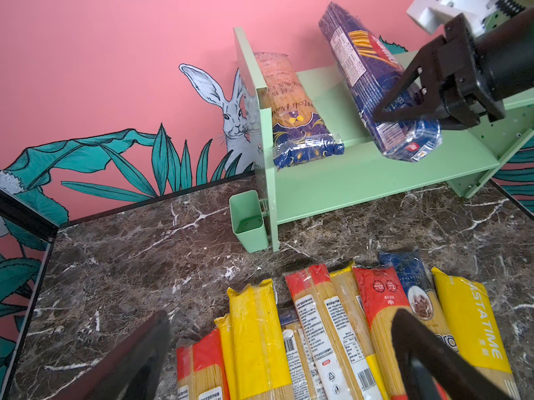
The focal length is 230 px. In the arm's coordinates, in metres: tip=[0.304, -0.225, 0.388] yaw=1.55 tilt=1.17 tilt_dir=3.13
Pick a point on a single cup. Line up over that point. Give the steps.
Single cup: at (248, 222)
Where the gripper would land: (282, 376)
Offset right in the picture ≈ -0.074 m
Offset up in the picture ≈ 0.267 m
Picture right, in the arm's axes = (cos(yaw), sin(yaw)) = (cos(1.55), sin(1.55)) = (0.021, 1.000)
Picture up, in the arm's axes = (-sin(yaw), cos(yaw)) = (-1.000, 0.021)
Move = offset right × picture right + offset up × picture up = -0.074 × (0.021, 1.000) + 0.267 × (-1.000, 0.021) = (-0.269, -0.068) m
Target = tip + move = (0.304, -0.225) + (-0.269, -0.068) = (0.035, -0.293) m
Distance to move = √((-0.269)² + (-0.068)²) = 0.277 m
Already lined up (within 0.02 m)? 0.277 ≥ 0.02, so no
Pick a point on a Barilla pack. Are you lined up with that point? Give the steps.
Barilla pack: at (356, 59)
Where the gripper would land: (282, 376)
Offset right in the picture ≈ 0.107 m
Offset up in the picture ≈ 0.294 m
Picture right, in the arm's axes = (cos(yaw), sin(yaw)) = (cos(1.55), sin(1.55)) = (0.021, 1.000)
Picture up, in the arm's axes = (-sin(yaw), cos(yaw)) = (-1.000, 0.021)
Move = offset right × picture right + offset up × picture up = 0.107 × (0.021, 1.000) + 0.294 × (-1.000, 0.021) = (-0.292, 0.113) m
Target = tip + move = (0.304, -0.225) + (-0.292, 0.113) = (0.012, -0.112) m
Distance to move = √((-0.292)² + 0.113²) = 0.313 m
Lined up (within 0.02 m)? 0.313 ≥ 0.02, so no
